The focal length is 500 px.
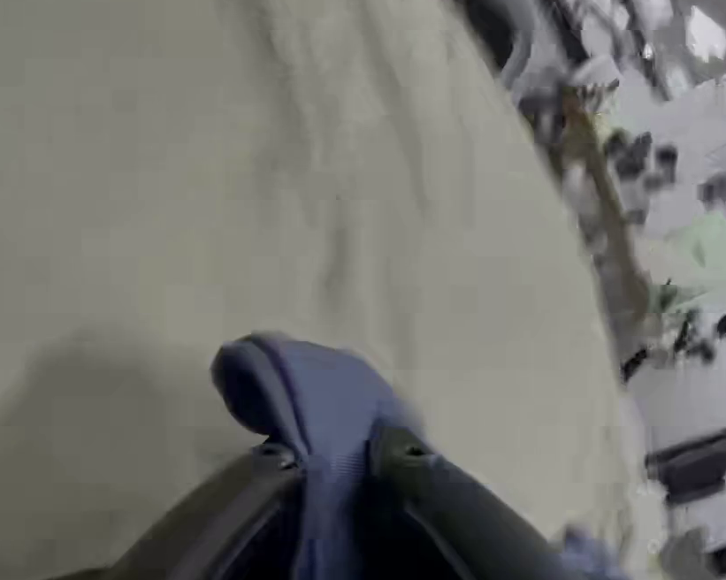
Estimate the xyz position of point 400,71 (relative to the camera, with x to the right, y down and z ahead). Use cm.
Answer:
(3.3, -18.2, 39.3)

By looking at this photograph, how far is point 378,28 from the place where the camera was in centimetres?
38.0

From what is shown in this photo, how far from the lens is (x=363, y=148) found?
285mm

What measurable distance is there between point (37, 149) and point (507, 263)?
18.67 inches

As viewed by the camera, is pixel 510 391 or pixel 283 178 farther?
pixel 510 391

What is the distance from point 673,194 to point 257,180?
25.736 ft

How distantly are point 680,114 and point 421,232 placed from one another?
24.474ft

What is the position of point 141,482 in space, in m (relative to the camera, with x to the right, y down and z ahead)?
(-0.058, 0.054, 0.123)

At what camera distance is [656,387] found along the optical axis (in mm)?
4901

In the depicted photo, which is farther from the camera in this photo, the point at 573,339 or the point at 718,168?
the point at 718,168

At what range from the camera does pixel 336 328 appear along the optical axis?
21.8cm

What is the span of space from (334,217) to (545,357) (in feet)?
1.36

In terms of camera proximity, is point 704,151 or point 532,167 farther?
point 704,151

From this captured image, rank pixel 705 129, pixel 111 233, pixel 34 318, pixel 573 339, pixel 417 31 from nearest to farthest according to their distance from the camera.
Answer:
pixel 34 318 < pixel 111 233 < pixel 417 31 < pixel 573 339 < pixel 705 129

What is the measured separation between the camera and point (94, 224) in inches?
4.85

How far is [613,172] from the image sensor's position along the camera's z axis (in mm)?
4382

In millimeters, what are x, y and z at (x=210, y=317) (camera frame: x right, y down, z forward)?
(-49, 10, 157)

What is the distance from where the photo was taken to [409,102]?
0.39 m

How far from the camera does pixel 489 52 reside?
5.046ft

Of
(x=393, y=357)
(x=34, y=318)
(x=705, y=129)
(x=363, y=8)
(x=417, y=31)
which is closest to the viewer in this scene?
(x=34, y=318)

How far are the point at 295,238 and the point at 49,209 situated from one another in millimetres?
107

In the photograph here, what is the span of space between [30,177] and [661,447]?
6.24 metres

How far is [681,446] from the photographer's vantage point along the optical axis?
16.115ft
